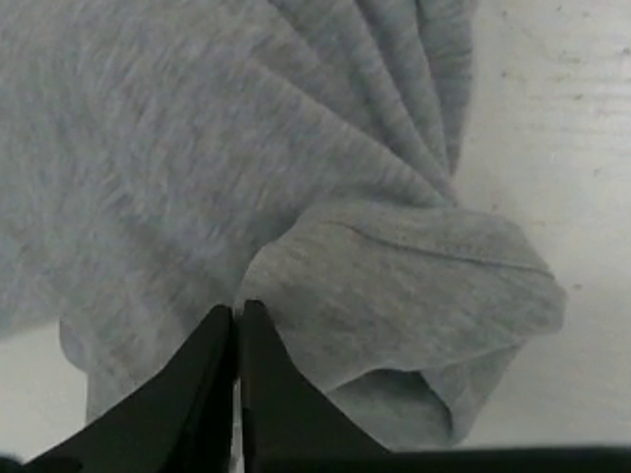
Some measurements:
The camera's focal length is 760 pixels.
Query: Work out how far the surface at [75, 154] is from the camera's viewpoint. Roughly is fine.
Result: 20 centimetres
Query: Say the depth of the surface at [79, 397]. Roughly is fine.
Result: 24 centimetres
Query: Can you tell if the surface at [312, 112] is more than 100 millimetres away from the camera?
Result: yes
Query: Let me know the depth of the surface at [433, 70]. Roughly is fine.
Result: 19 centimetres
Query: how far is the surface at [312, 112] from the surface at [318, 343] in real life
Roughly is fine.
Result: 5 centimetres
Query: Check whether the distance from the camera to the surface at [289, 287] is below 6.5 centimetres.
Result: no
